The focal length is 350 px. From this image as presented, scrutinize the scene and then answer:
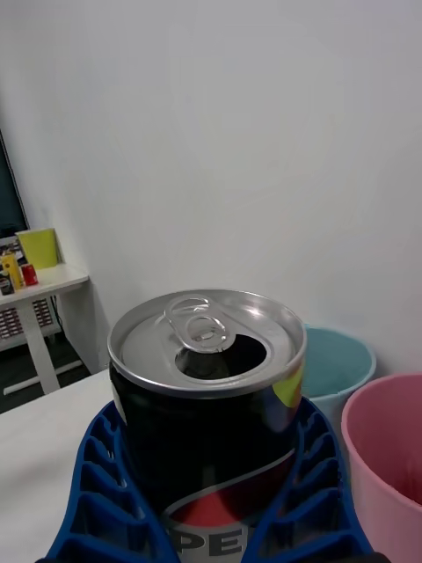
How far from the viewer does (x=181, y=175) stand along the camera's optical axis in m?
0.661

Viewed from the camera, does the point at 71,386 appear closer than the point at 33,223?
Yes

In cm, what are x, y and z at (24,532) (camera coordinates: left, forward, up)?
(26.2, 48.9, -35.5)

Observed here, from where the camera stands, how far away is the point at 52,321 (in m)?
3.314

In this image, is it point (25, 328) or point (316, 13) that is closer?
point (316, 13)

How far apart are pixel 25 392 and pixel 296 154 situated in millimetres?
2737

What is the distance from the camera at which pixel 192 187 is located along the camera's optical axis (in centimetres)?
63.6

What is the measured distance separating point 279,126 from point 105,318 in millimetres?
1300

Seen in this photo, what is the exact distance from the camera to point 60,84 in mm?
1129

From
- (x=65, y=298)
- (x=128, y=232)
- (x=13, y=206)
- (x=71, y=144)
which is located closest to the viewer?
(x=128, y=232)

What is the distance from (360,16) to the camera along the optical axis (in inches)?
12.54

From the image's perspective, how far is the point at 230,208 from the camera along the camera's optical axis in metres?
0.559

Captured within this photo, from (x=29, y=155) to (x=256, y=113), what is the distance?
1.839 meters

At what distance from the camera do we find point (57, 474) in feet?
1.923

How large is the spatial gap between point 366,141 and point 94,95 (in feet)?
2.688

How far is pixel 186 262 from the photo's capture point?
0.737 metres

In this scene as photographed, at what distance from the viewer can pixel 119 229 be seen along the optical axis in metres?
1.045

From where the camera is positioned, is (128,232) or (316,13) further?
(128,232)

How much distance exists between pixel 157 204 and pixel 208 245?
0.208 m

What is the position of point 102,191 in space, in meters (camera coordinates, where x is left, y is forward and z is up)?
(0.328, 1.080, 0.291)

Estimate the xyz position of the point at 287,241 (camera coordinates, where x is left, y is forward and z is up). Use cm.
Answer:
(-10.9, 47.2, 5.8)

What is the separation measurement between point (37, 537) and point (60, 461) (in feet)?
0.482

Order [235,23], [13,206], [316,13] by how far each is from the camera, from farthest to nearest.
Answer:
[13,206], [235,23], [316,13]
